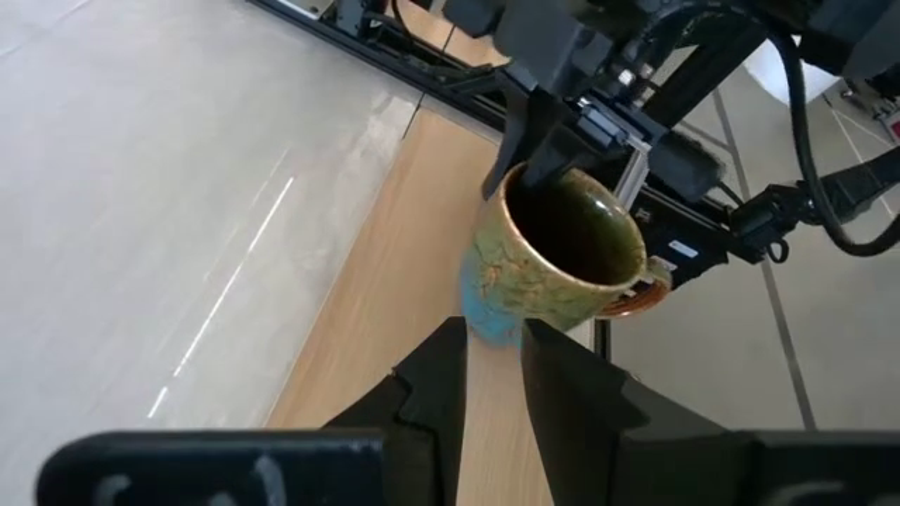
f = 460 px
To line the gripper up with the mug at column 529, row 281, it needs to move 3 cm to the right.
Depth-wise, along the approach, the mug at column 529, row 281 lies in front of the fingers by 15 cm.
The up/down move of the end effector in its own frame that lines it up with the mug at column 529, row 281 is 5 cm down.
